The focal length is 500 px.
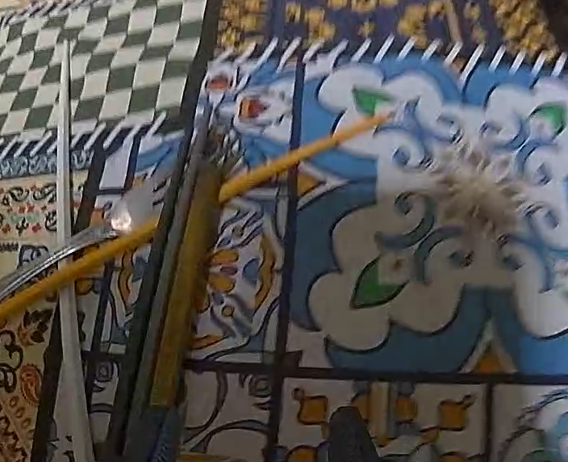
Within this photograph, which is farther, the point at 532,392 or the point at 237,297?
the point at 237,297

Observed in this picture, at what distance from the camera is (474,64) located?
0.197 metres

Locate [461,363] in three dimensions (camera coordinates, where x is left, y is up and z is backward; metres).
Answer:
(-0.056, -0.040, -0.146)

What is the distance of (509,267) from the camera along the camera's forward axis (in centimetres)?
15.7

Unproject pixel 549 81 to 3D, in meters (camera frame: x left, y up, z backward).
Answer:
(-0.116, 0.068, -0.190)

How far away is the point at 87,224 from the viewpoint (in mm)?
189

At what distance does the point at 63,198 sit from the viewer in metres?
0.193

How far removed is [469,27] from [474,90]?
4.1 cm

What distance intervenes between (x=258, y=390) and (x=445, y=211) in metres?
0.088

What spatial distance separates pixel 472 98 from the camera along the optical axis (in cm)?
18.9

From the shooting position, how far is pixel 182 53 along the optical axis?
222 mm

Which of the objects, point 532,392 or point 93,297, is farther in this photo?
point 93,297

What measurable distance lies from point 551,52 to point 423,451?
0.593 ft

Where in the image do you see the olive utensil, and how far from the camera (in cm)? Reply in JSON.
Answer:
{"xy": [188, 267], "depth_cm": 16.5}

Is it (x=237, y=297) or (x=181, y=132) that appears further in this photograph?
(x=181, y=132)

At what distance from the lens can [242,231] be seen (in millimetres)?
177

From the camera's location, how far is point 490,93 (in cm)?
19.0

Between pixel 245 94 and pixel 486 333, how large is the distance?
13.1cm
